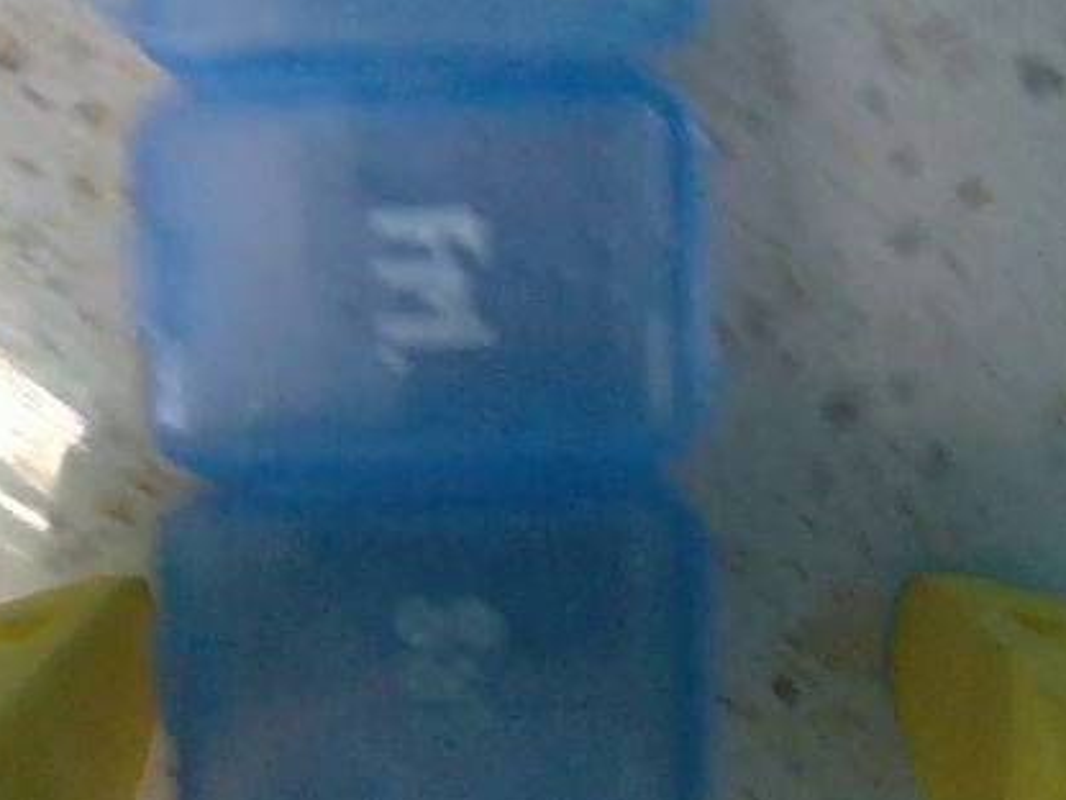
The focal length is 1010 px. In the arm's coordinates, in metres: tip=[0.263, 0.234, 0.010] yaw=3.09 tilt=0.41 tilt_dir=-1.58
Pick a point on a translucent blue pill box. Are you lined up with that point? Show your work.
Translucent blue pill box: at (416, 401)
Where the gripper would land: (523, 626)
Error right in the picture: about -0.009 m
Error up in the picture: about 0.022 m
Picture right, in the arm's axes = (cos(yaw), sin(yaw)) = (cos(3.09), sin(3.09)) = (-0.999, 0.052)
Picture up, in the arm's axes = (-sin(yaw), cos(yaw)) = (-0.052, -0.999)
Move = error right * picture right + error up * picture up = -0.009 * (-0.999, 0.052) + 0.022 * (-0.052, -0.999) = (0.008, -0.022) m
New position = tip + move = (0.263, 0.234) + (0.008, -0.022) = (0.271, 0.212) m
Length of the move = sqrt(0.008^2 + (-0.022)^2) = 0.023 m
Lined up (within 0.02 m)? 0.023 >= 0.02, so no
